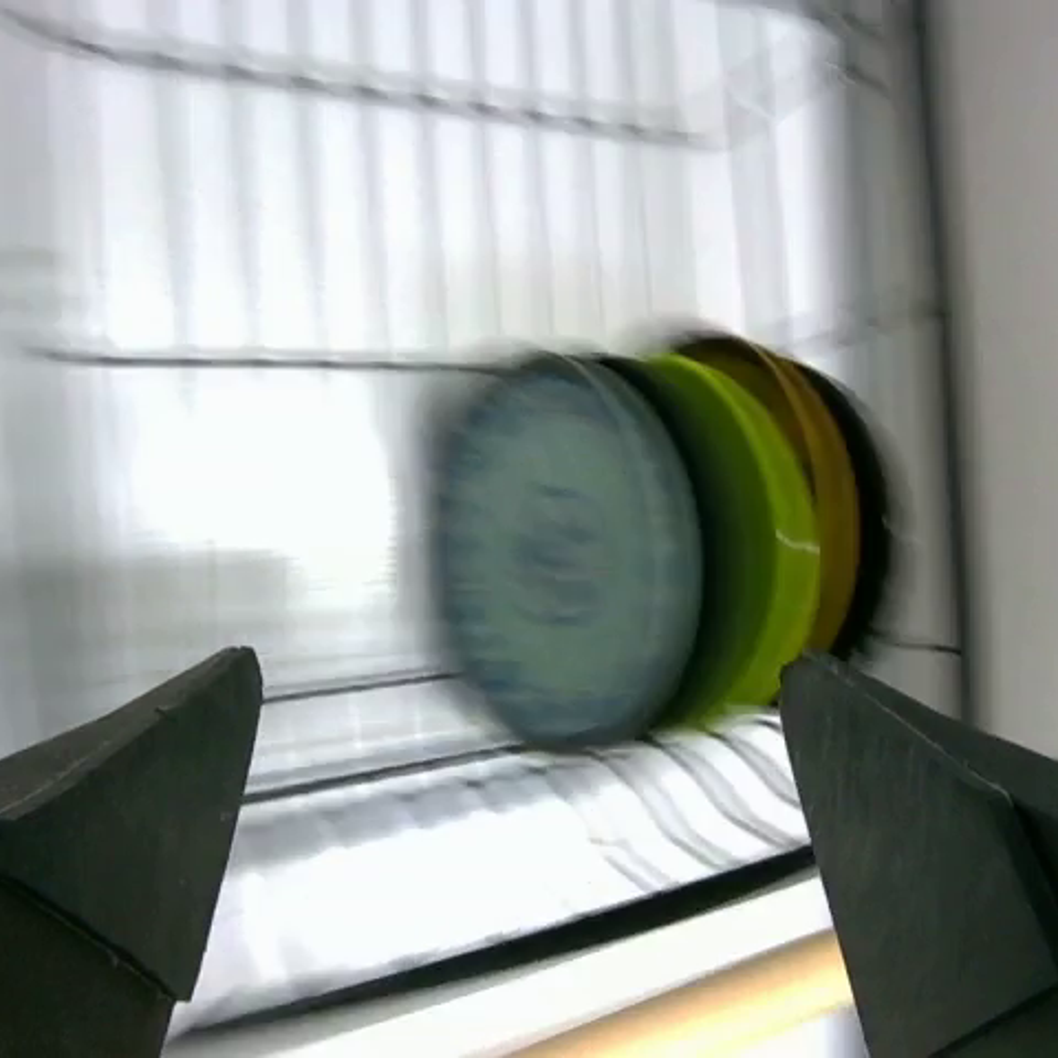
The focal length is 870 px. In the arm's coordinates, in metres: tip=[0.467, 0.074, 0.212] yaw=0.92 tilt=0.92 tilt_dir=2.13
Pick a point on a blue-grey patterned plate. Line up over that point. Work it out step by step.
Blue-grey patterned plate: at (567, 545)
Spot straight below the gripper: (287, 584)
Gap right in the image ≈ 0.080 m
Gap up in the image ≈ 0.017 m
Image right, in the arm's axes = (cos(yaw), sin(yaw)) = (cos(0.92), sin(0.92)) = (0.606, 0.796)
Image up, in the arm's axes = (-sin(yaw), cos(yaw)) = (-0.796, 0.606)
Move = gap right · image right + gap up · image up = 0.080 · (0.606, 0.796) + 0.017 · (-0.796, 0.606) = (0.035, 0.074) m
Goal = tip + move = (0.467, 0.074) + (0.035, 0.074) = (0.502, 0.148) m
Length of the move = √(0.035² + 0.074²) = 0.082 m
Lined up to begin with (within 0.02 m)? 0.082 ≥ 0.02, so no
